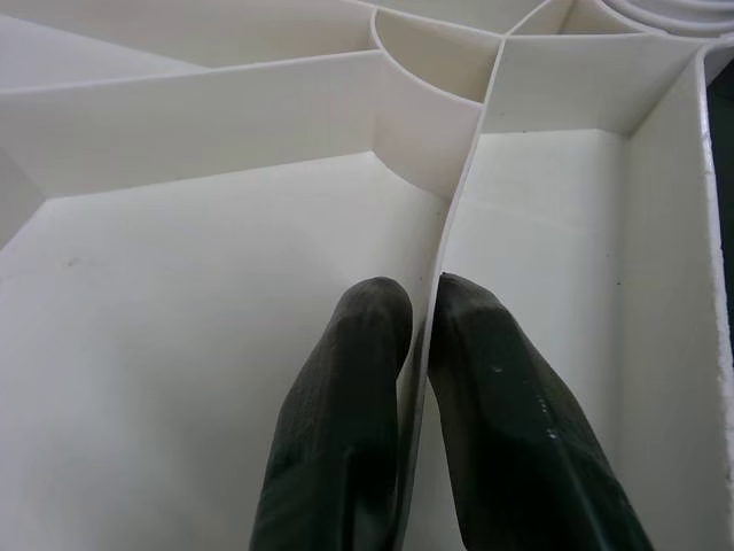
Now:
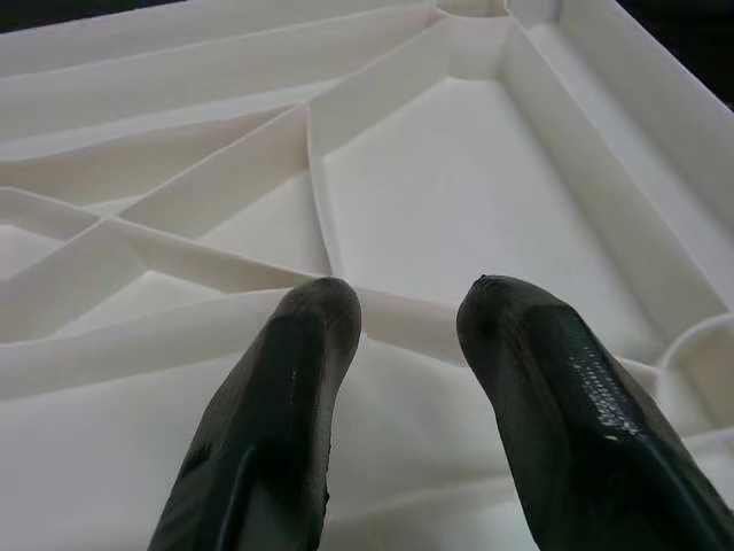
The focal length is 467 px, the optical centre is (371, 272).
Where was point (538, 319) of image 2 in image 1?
on the gripper
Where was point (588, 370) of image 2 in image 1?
on the gripper
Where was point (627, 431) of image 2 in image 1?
on the gripper
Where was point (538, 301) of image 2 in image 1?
on the gripper
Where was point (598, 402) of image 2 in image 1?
on the gripper
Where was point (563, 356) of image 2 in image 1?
on the gripper
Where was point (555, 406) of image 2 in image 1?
on the gripper
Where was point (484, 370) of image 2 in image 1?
on the gripper
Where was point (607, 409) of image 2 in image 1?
on the gripper
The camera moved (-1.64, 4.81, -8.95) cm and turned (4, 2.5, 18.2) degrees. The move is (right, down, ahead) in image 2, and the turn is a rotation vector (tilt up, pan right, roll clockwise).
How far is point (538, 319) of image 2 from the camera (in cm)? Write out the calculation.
Same point in image 1: it moves with the camera, so can't triangulate
Depth by eye ≈ 7.0 cm
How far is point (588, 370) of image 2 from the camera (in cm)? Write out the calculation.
Same point in image 1: it moves with the camera, so can't triangulate
Depth by eye ≈ 6.2 cm
